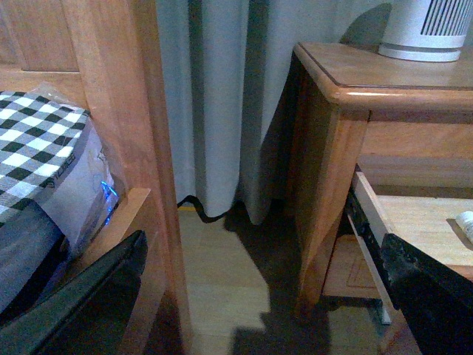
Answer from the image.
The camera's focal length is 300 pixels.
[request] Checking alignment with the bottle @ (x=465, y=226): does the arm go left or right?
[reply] right
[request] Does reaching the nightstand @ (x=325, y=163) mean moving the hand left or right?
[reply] right
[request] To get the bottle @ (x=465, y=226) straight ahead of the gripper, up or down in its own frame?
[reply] down
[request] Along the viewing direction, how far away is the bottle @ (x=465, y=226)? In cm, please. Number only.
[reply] 35.8
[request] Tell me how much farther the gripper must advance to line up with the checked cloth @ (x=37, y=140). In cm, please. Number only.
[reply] 13.4
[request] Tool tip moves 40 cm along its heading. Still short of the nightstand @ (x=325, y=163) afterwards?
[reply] no
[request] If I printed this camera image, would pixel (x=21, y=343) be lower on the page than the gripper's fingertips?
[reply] yes
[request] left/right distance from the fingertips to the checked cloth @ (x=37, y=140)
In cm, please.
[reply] 16.2 to the left
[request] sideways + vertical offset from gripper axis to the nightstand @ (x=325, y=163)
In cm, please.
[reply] 11.7 to the right, 11.4 down
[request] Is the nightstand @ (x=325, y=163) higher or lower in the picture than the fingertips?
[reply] higher
